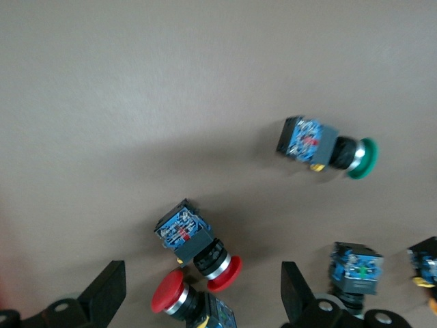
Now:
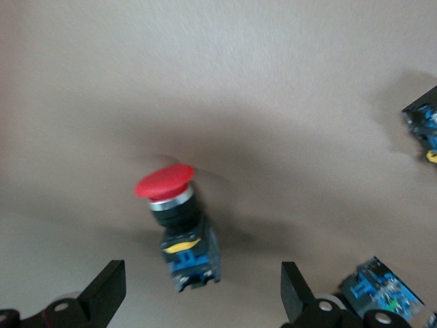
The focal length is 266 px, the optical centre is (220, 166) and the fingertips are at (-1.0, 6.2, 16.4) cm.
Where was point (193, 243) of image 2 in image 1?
[206, 320]
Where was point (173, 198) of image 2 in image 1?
[177, 300]
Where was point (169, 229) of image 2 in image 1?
[187, 320]
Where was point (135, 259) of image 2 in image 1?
out of view
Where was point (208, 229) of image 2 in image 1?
[214, 302]
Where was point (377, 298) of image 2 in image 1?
[348, 273]
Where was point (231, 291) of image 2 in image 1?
out of view
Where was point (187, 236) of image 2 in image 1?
[199, 319]
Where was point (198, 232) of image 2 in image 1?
[206, 312]
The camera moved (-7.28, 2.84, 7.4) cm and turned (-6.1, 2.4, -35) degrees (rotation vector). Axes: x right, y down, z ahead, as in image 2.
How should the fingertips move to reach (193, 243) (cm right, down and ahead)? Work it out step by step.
In image 1: (206, 320)
Lens distortion: small
With the camera's turn undone = (206, 320) rotated by (6.1, -2.4, 35) degrees = (122, 250)
Shift in x = 122 - 193 = -71 px
Pixels from centre = 122 - 220 = -98 px
Depth = (focal length × move right - pixels from centre × move ahead) / shift = (266 × (-7.28) - (-98) × 7.4) / (-71) = (-1936.48 - (-725.2)) / (-71) = -1211.28 / (-71) = 17.1 cm
Right of the camera = (x - centre x) × depth / focal length = (193 - 220) × 17.1 / 266 = -1.7 cm
Down from the camera = (y - centre y) × depth / focal length = (243 - 166) × 17.1 / 266 = 5.0 cm
From the fingertips = (right, down, depth) - fingertips = (-1.7, 5.0, 17.1) - (-1.0, 6.2, 16.4) = (-0.7, -1.2, 0.7) cm
Between the fingers? maybe
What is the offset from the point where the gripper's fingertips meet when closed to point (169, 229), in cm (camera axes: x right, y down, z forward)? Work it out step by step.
In image 1: (187, 320)
Lens distortion: small
With the camera's turn undone = (187, 320) rotated by (6.1, -2.4, 35) degrees = (106, 240)
Shift in x = 106 - 169 = -63 px
Pixels from centre = 106 - 220 = -114 px
Depth = (focal length × move right - pixels from centre × move ahead) / shift = (266 × (-7.28) - (-114) × 7.4) / (-63) = (-1936.48 - (-843.6)) / (-63) = -1092.88 / (-63) = 17.3 cm
Right of the camera = (x - centre x) × depth / focal length = (169 - 220) × 17.3 / 266 = -3.3 cm
Down from the camera = (y - centre y) × depth / focal length = (229 - 166) × 17.3 / 266 = 4.1 cm
From the fingertips = (right, down, depth) - fingertips = (-3.3, 4.1, 17.3) - (-1.0, 6.2, 16.4) = (-2.3, -2.1, 0.9) cm
Between the fingers? no
